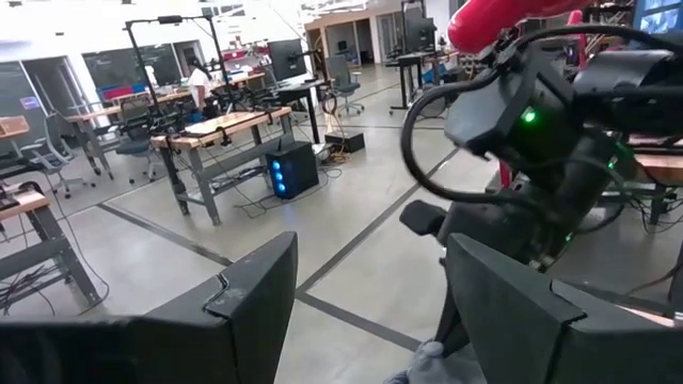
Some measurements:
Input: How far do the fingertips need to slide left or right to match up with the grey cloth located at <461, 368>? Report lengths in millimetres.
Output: right: 83
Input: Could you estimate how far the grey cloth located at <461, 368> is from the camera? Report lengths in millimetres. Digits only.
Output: 273
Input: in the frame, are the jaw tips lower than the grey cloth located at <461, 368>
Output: no
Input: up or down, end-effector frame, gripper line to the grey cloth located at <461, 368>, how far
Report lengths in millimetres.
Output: down: 168
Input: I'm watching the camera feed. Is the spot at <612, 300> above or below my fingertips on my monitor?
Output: below
